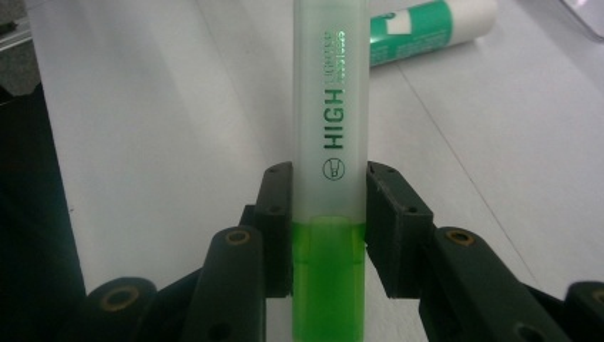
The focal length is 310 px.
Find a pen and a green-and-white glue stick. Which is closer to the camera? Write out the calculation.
Pen: pixel (329, 20), depth ≈ 8.2 cm
Green-and-white glue stick: pixel (436, 24), depth ≈ 15.9 cm
Depths: 8.2 < 15.9
Answer: pen
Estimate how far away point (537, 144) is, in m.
0.162
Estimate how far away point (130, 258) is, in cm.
15.6
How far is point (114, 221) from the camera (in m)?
0.161
